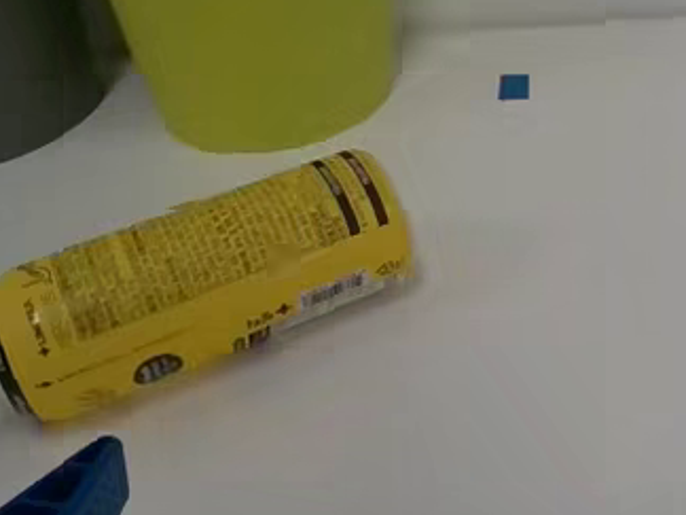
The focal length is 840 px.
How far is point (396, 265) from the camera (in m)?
0.356
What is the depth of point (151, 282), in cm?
31.4
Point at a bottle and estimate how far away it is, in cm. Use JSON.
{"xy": [81, 329], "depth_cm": 30.4}
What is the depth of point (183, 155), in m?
0.511
